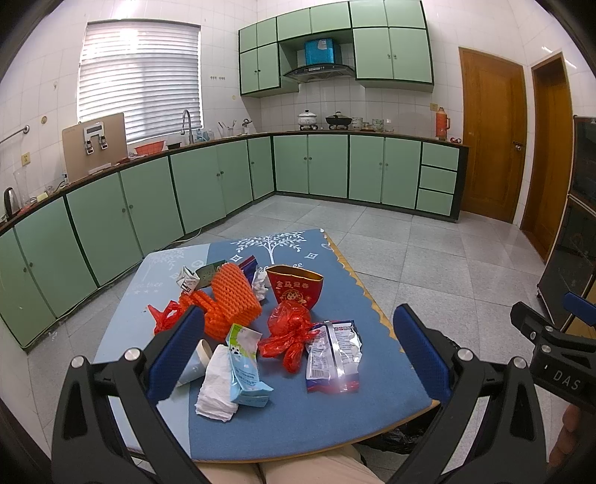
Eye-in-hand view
(1) Tell me which of the point at <377, 212> and the point at <433, 157> is more distant from the lens.
Solution: The point at <377, 212> is farther.
(2) In this picture, how far from the camera is the point at <139, 193>?
Solution: Roughly 1.31 meters from the viewpoint.
(3) what's the real distance the point at <320, 185> to the point at <433, 157>
Solution: I'd say 1.26 meters.
